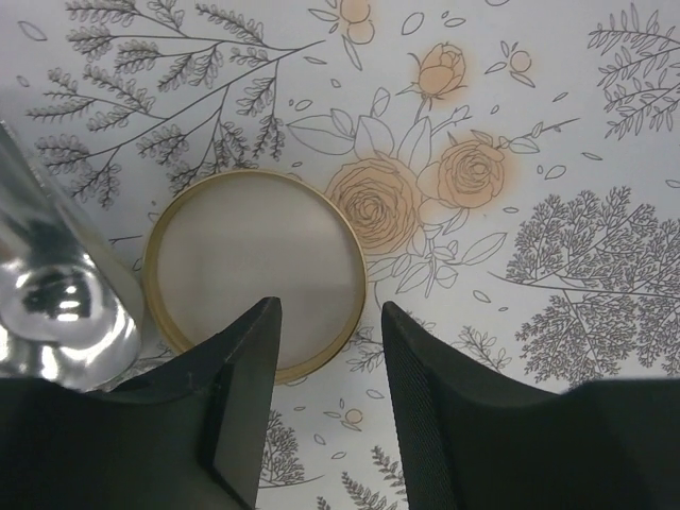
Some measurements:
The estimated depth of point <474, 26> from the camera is 14.9 cm.
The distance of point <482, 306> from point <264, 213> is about 9.8 cm.
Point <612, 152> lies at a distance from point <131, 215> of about 19.0 cm.
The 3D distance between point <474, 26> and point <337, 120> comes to 6.0 cm.
